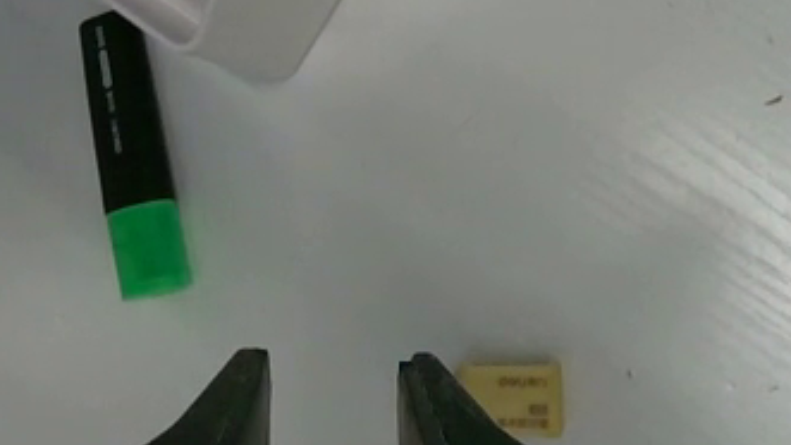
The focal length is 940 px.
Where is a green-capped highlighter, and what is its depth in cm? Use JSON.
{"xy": [149, 245], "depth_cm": 32.9}
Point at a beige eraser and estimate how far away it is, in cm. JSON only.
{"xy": [519, 395], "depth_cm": 28.9}
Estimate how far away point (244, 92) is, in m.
0.33
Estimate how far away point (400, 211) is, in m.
0.31
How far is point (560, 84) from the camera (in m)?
0.30
